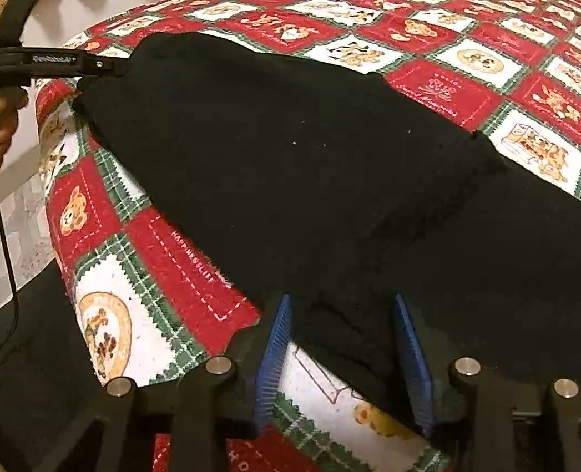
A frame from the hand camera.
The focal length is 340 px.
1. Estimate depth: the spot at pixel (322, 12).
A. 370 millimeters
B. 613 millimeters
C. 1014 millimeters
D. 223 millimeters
A.
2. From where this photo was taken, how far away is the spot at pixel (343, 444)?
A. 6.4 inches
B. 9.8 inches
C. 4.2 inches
C.
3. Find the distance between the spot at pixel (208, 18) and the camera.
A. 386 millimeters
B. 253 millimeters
A.
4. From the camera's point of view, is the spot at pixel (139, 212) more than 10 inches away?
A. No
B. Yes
A.
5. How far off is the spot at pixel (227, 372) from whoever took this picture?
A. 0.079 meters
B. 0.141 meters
A.
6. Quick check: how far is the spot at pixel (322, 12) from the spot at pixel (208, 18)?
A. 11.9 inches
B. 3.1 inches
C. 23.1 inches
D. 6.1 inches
D.
